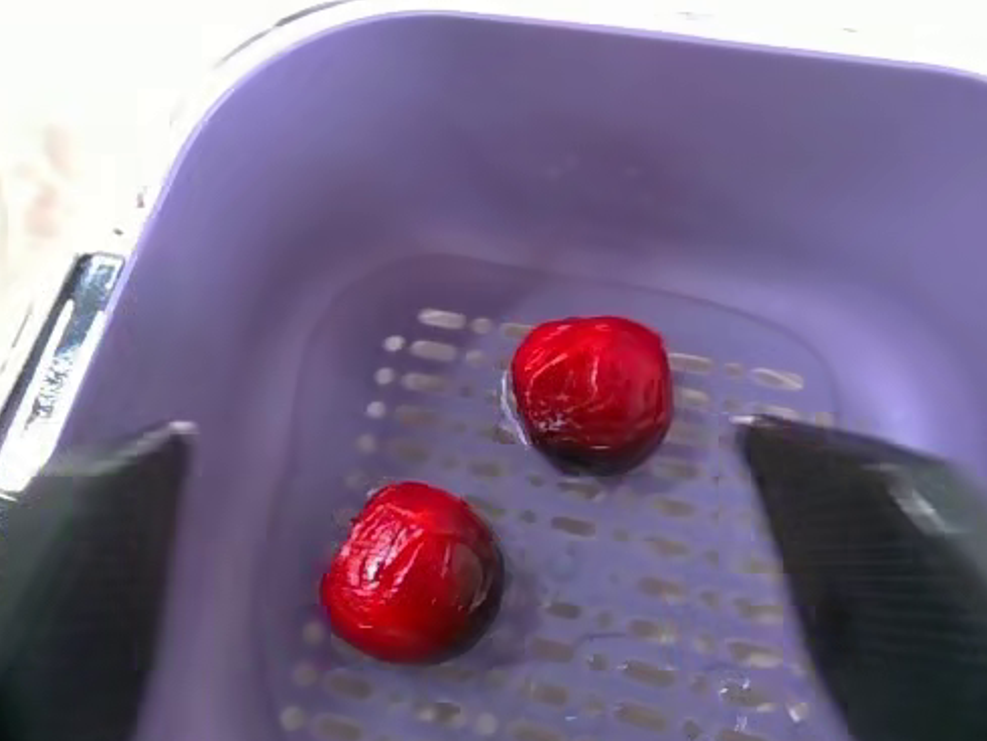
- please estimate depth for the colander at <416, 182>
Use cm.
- I'd say 15.4 centimeters.
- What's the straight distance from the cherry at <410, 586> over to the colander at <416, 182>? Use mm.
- It's about 76 millimeters.
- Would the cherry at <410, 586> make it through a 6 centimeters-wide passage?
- yes
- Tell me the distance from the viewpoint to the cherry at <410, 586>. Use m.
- Estimated at 0.136 meters.
